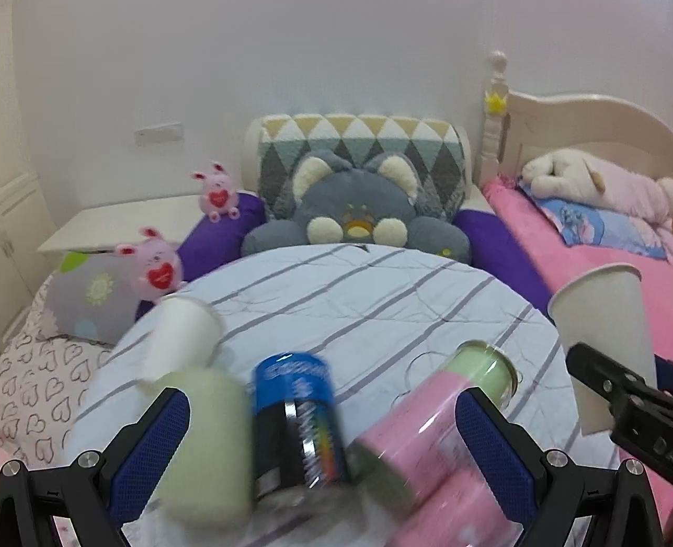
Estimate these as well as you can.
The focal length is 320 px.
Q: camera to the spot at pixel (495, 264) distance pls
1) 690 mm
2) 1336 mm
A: 1
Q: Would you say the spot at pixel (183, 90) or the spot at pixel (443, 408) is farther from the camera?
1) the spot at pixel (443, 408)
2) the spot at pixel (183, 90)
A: 2
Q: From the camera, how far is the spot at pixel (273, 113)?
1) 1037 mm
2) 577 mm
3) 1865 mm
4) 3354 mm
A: 1
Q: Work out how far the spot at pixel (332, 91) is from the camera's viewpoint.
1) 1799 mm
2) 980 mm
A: 2
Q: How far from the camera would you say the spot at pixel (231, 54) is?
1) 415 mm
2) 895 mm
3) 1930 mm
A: 2
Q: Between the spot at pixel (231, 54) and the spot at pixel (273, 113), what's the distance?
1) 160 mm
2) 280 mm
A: 2
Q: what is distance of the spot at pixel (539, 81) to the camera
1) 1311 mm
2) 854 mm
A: 2
